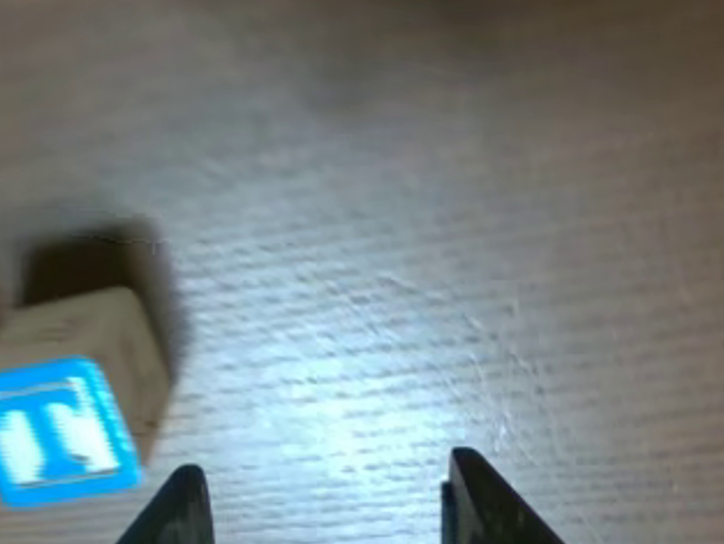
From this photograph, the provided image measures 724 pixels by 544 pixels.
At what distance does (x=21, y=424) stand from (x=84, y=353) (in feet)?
0.063

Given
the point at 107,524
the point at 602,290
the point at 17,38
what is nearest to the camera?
the point at 17,38

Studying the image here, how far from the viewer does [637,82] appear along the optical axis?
0.473 ft

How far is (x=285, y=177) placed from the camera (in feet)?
0.495

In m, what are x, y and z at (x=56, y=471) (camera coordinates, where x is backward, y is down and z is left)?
(-0.143, 0.039, 0.059)

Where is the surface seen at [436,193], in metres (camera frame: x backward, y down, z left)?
(-0.152, -0.016, -0.015)

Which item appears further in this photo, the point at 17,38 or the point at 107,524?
the point at 107,524

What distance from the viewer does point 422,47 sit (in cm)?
14.1

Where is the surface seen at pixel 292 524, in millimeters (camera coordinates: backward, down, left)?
(-186, 62, 17)

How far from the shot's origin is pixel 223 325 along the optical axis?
16.4 centimetres

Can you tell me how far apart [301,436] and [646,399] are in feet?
0.255

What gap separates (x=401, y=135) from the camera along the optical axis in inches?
5.81

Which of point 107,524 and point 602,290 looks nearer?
point 602,290

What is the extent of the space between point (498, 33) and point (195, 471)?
96mm

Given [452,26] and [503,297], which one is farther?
[503,297]

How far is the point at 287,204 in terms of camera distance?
0.153 m

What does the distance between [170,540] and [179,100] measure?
0.095m

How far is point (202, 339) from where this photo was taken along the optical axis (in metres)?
0.165

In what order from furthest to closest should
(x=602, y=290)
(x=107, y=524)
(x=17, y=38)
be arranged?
(x=107, y=524), (x=602, y=290), (x=17, y=38)

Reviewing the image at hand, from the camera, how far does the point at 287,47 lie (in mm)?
141

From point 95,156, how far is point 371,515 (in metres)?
0.106

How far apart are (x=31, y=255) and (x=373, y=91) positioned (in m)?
0.081

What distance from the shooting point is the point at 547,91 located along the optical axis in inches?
5.70
